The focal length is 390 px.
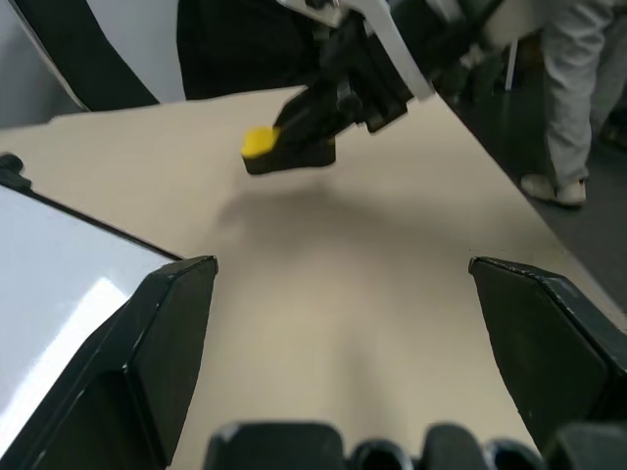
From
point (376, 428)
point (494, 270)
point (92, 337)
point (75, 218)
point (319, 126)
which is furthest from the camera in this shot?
point (319, 126)

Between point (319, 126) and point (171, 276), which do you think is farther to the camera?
point (319, 126)

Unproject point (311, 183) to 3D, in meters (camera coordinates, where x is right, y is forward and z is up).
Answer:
(-0.002, 0.312, 0.043)

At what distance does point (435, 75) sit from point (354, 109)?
0.05 meters

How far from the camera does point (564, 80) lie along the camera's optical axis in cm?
108.4

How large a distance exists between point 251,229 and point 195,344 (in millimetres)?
189

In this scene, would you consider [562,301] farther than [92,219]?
No

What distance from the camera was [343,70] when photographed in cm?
21.8

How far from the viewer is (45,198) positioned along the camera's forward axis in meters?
0.19

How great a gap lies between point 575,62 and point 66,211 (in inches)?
51.06

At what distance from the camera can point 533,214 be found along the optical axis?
0.26m

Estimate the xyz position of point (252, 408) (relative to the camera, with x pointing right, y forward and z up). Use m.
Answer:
(-0.026, 0.164, -0.073)

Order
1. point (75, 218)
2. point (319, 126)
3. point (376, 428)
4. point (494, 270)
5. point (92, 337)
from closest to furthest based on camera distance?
1. point (92, 337)
2. point (494, 270)
3. point (376, 428)
4. point (75, 218)
5. point (319, 126)

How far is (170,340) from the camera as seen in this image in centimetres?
7.0

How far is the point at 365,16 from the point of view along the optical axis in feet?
0.62

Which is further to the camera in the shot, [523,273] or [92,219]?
[92,219]

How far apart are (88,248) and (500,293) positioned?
181 millimetres

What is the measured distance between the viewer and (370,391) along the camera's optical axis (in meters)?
0.17

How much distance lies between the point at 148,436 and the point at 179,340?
0.056 ft

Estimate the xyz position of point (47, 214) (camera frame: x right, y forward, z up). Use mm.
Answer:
(-131, 188, 11)

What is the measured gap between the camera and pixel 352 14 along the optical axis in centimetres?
20.8

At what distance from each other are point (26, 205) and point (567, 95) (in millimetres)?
1322

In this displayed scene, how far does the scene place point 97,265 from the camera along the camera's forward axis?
18.2 cm
